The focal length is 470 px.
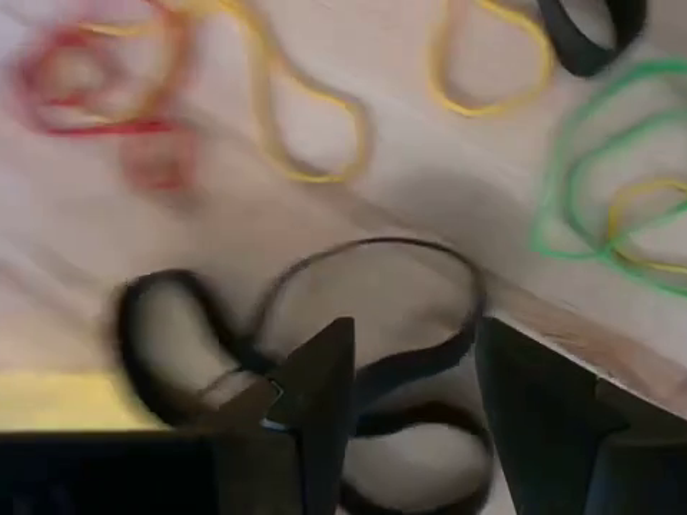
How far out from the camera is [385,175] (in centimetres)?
15.5

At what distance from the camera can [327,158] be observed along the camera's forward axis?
159 millimetres

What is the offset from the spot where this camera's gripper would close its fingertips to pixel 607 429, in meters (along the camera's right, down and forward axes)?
(0.014, 0.002, -0.052)

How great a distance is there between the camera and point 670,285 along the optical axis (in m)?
0.137

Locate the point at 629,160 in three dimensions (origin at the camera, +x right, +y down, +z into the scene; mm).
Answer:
(88, -30, 136)

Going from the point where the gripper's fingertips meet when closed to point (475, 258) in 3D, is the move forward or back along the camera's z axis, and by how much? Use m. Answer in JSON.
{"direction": "forward", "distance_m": 0.042}

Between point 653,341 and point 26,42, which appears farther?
point 26,42

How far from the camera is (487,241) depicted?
14.9 cm

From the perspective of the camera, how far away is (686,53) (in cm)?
12.9

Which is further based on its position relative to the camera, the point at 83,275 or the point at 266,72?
the point at 83,275

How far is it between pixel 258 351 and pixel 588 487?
131 millimetres

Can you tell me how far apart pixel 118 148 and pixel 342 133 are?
0.280ft

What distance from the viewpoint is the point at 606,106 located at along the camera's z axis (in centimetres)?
13.6

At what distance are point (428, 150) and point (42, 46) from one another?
0.486 feet

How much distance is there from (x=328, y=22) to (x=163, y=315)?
4.76 inches

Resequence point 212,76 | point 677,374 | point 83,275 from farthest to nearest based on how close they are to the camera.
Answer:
point 83,275 > point 212,76 > point 677,374

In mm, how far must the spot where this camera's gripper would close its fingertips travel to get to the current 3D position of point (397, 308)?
51

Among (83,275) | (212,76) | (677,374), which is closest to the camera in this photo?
(677,374)

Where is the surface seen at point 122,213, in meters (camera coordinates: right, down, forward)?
(-0.082, -0.016, 0.180)

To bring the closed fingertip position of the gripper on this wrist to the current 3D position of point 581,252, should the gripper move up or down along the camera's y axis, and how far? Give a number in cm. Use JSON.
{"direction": "up", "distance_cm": 2.2}

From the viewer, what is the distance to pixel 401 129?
0.152 m

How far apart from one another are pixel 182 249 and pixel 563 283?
5.29 inches

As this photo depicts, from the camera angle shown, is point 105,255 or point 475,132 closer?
point 475,132

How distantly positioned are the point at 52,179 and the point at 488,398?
0.179 meters

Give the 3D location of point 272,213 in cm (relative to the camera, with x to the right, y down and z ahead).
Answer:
(-2.5, -1.5, 16.6)

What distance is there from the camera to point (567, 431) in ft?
0.208

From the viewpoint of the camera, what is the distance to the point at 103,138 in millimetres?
178
